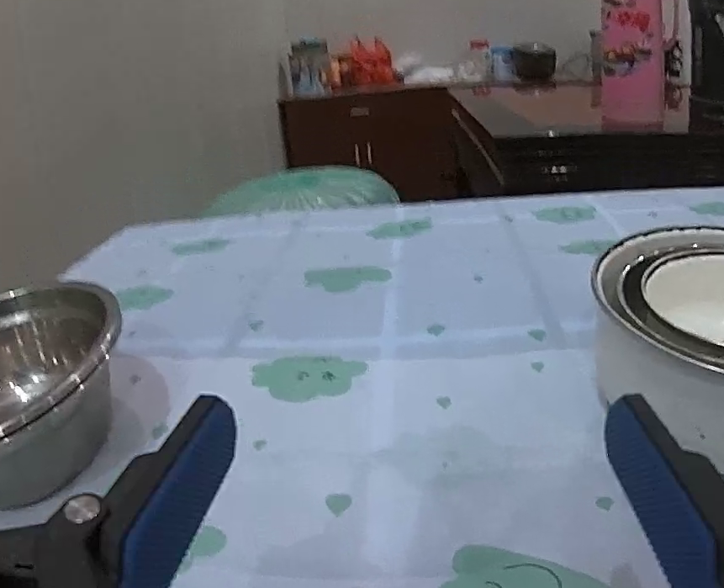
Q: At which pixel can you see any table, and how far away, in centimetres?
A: (x=416, y=293), 37.6 cm
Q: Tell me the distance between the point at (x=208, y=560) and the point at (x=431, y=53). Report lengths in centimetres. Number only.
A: 288.2
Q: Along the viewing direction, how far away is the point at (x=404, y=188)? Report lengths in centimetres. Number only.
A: 264.8
